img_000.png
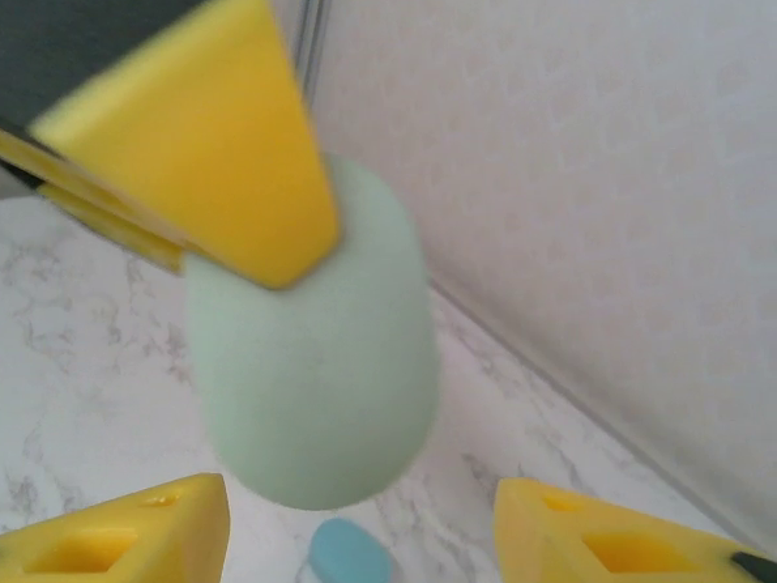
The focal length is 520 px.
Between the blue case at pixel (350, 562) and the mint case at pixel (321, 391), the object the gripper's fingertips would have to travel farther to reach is the blue case.
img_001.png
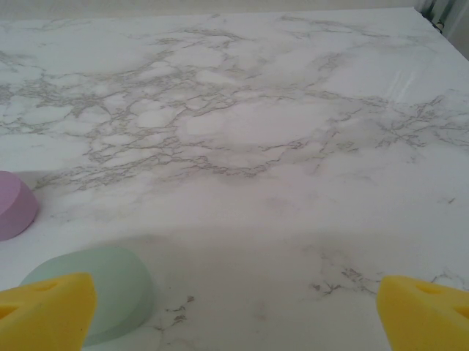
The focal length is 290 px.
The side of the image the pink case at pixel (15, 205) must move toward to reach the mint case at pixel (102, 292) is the right.
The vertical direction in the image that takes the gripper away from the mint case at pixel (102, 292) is up.
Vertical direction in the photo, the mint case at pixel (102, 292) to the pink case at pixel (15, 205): up.
